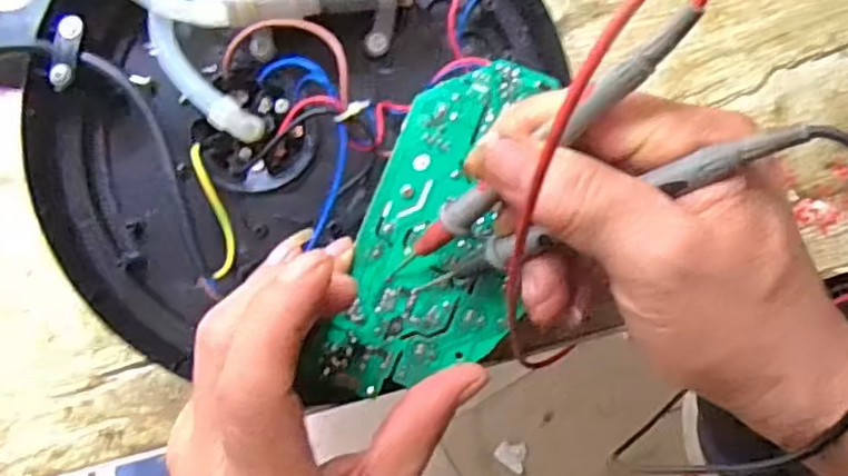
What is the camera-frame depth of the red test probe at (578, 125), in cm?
24.3
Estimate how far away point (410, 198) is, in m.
0.288
